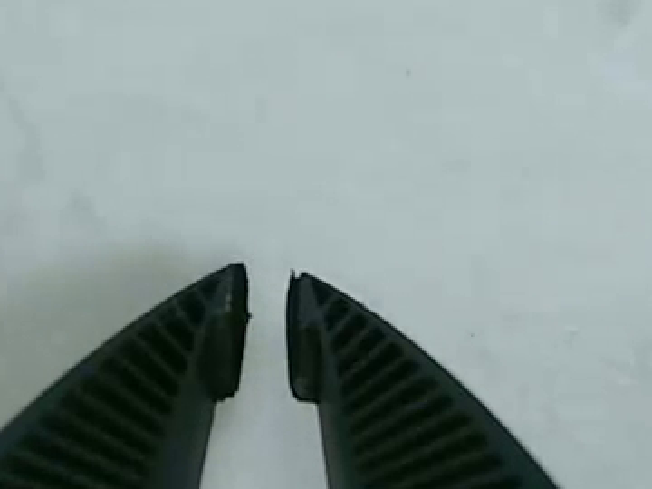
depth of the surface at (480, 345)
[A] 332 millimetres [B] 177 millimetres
B
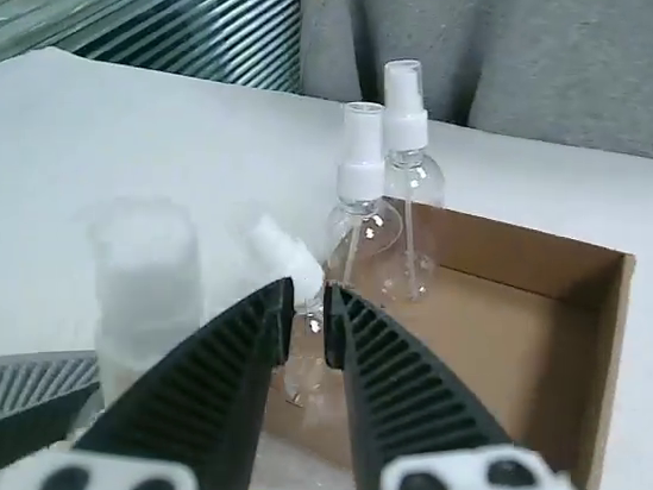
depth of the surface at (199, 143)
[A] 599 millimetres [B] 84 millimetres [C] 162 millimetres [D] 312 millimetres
A
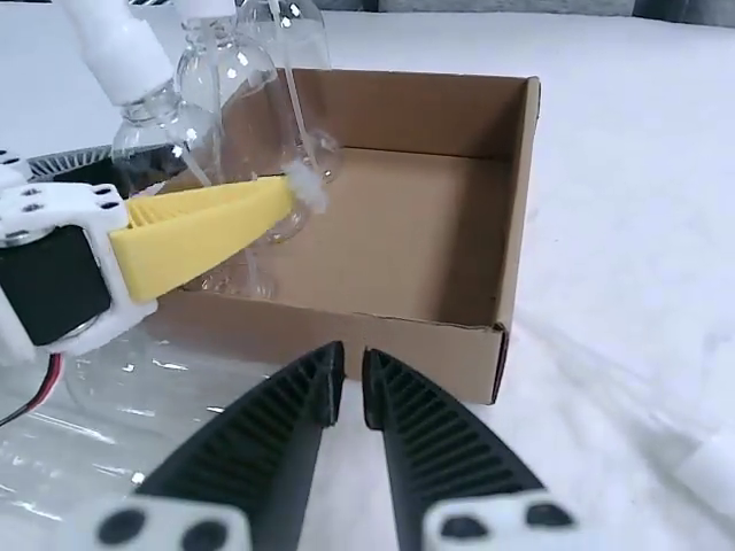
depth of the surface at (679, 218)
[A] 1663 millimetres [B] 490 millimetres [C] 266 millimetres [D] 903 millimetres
C
